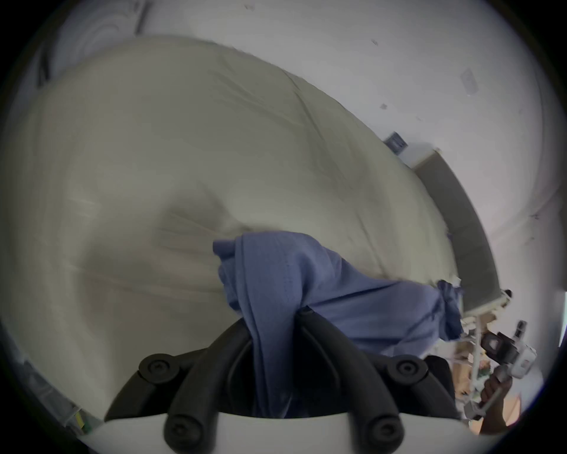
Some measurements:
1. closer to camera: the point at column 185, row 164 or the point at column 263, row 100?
The point at column 185, row 164.
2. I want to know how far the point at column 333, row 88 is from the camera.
28.9 in.
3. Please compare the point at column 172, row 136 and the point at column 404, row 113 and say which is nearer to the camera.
The point at column 172, row 136.
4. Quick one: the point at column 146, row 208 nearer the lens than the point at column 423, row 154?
Yes.
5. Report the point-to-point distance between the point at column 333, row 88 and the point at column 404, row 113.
21.2 in.
